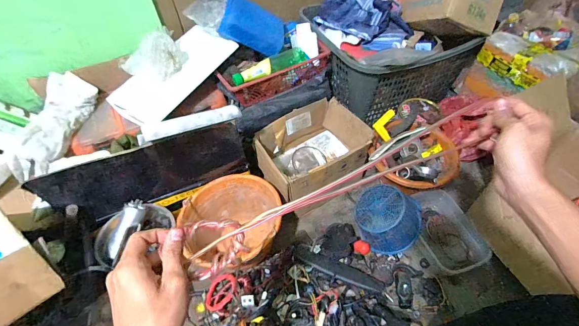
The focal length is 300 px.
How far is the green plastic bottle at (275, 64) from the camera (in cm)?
87.1
